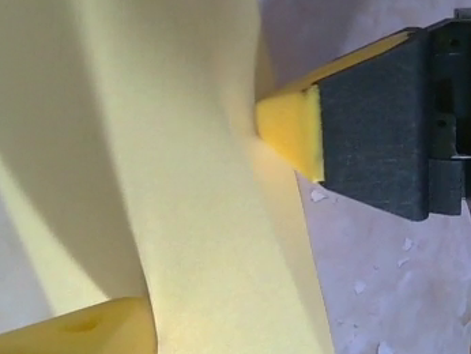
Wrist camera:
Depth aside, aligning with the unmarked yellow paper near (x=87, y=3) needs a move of 7 centimeters to the left and 4 centimeters up.
